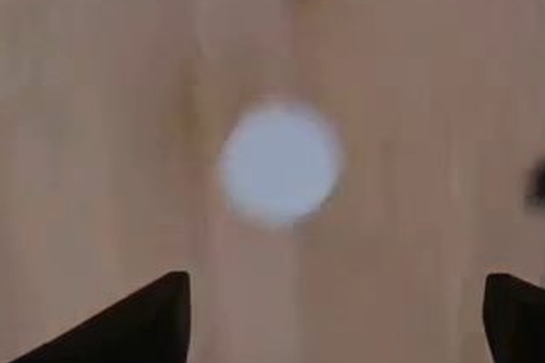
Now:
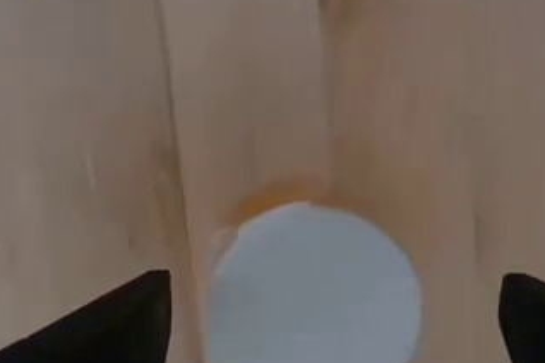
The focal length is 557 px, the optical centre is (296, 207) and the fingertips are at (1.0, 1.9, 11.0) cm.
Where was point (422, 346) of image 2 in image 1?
[342, 190]
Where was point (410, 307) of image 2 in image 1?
[331, 163]
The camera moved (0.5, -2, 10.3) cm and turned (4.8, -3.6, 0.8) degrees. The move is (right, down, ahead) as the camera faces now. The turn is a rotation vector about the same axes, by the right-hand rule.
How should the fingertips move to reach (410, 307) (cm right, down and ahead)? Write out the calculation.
Match in image 1: (331, 163)
Lens distortion: small
With the camera's turn undone = (331, 163) rotated by (-4.8, 3.6, -0.8) degrees = (366, 209)
Disparity in y = 209 − 307 = -98 px
Pixels from centre = 209 − 207 = 2 px
Depth = (focal length × move down − pixels from centre × move ahead) / disparity = (557 × (-2) − 2 × 10.3) / (-98) = (-1114 − 20.6) / (-98) = -1134.6 / (-98) = 11.6 cm
Right of the camera = (x − centre x) × depth / focal length = (410 − 296) × 11.6 / 557 = 2.4 cm
Down from the camera = (y − centre y) × depth / focal length = (307 − 207) × 11.6 / 557 = 2.1 cm
From the fingertips = (right, down, depth) − fingertips = (2.4, 2.1, 11.6) − (1.0, 1.9, 11.0) = (1.4, 0.2, 0.6) cm
Would the fingertips close on that exact spot? yes
